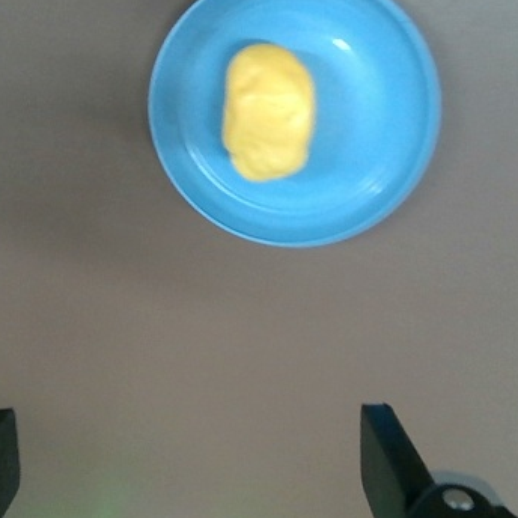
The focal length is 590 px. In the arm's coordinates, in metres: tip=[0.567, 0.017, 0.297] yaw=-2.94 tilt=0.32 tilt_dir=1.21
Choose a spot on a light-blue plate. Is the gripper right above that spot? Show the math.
Light-blue plate: at (363, 50)
Spot straight below the gripper: (270, 161)
Gap right in the image ~ 0.056 m
Gap up in the image ~ 0.066 m
Image right, in the arm's axes = (cos(yaw), sin(yaw)) = (cos(-2.94), sin(-2.94)) = (-0.980, -0.200)
Image up, in the arm's axes = (-sin(yaw), cos(yaw)) = (0.200, -0.980)
Move = gap right * image right + gap up * image up = 0.056 * (-0.980, -0.200) + 0.066 * (0.200, -0.980) = (-0.042, -0.076) m
New position = tip + move = (0.567, 0.017) + (-0.042, -0.076) = (0.525, -0.059) m
Distance to move = sqrt((-0.042)**2 + (-0.076)**2) = 0.087 m
Lined up (within 0.02 m)? 0.087 >= 0.02, so no
